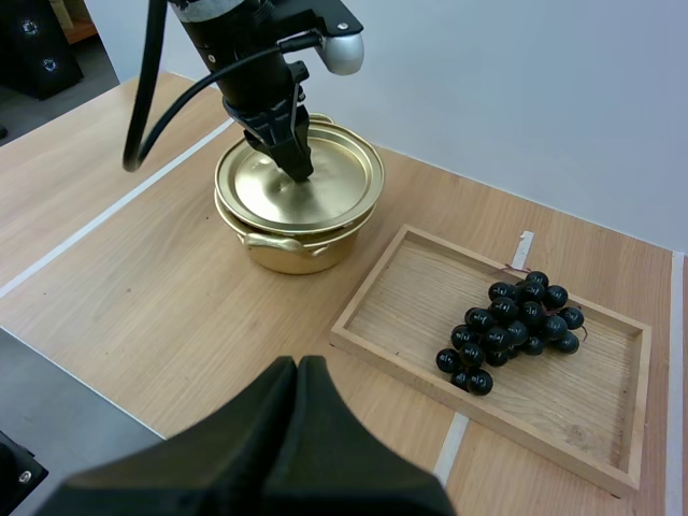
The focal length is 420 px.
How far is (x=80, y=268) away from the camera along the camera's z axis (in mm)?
435

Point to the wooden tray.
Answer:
(403,296)

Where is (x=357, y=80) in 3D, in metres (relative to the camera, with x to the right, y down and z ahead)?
(0.014, -0.236, 0.539)

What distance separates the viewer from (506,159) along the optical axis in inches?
20.19

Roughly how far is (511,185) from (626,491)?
35.3cm

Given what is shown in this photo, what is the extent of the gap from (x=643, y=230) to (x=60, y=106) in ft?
7.174

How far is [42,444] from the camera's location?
1.007m

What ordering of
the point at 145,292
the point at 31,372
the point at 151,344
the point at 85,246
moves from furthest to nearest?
the point at 31,372, the point at 85,246, the point at 145,292, the point at 151,344

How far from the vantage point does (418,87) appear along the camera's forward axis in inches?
19.87

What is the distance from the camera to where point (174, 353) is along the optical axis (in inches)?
14.89

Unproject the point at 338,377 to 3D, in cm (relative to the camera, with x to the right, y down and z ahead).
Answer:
(-0.8, 10.3, 37.0)

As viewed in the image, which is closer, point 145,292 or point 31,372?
point 145,292

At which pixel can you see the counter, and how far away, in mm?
(162, 291), 421 mm

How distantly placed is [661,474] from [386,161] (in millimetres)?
439

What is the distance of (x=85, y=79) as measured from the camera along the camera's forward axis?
1.969 metres

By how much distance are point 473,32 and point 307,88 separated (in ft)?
0.799

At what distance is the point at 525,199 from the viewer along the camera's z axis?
53.5cm

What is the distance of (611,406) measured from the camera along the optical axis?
1.160 ft

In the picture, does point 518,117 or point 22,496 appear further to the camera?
point 518,117
